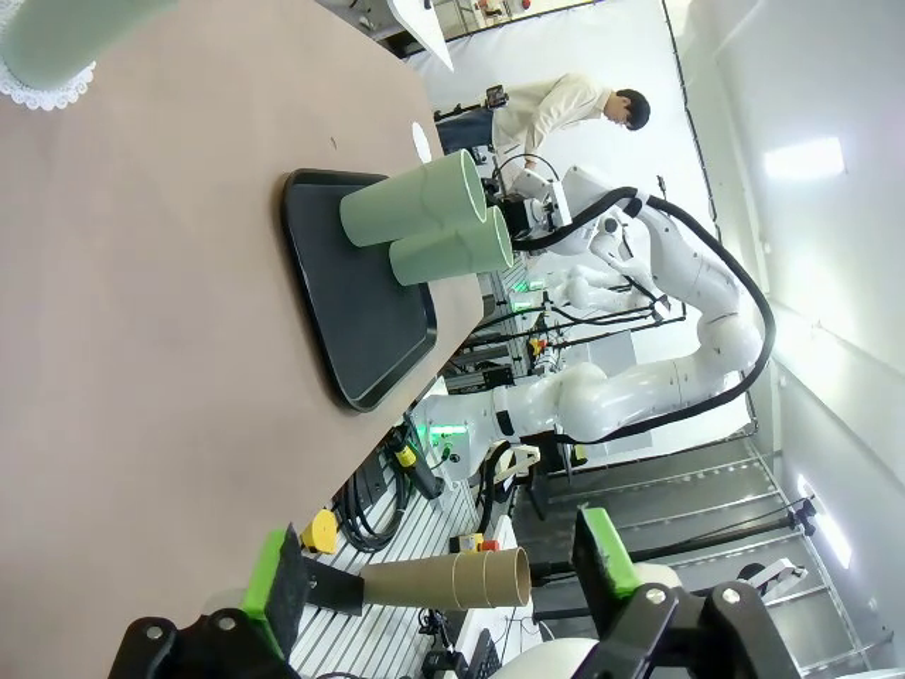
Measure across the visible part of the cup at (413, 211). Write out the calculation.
Actual size: about 7.0 cm
Edges: (405, 173), (418, 234)
Apparent size = sqrt((418 - 405)^2 + (234 - 173)^2) = 62 px
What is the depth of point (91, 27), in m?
0.176
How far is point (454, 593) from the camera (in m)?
0.643
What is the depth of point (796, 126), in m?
2.577
